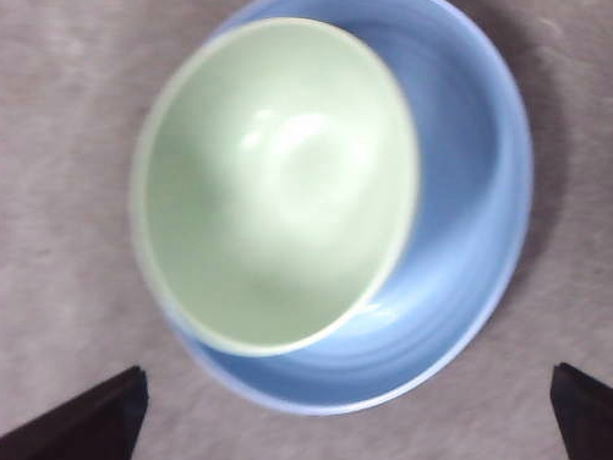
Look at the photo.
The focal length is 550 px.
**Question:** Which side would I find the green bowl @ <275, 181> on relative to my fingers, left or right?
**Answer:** Left

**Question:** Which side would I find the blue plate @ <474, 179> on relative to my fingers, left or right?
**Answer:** Right

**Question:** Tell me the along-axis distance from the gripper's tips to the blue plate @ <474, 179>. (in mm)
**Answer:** 141 millimetres

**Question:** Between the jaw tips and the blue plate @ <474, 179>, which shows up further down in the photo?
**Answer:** The jaw tips

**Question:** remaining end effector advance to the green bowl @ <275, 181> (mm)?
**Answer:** 182 millimetres

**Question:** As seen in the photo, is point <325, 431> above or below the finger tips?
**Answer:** Below

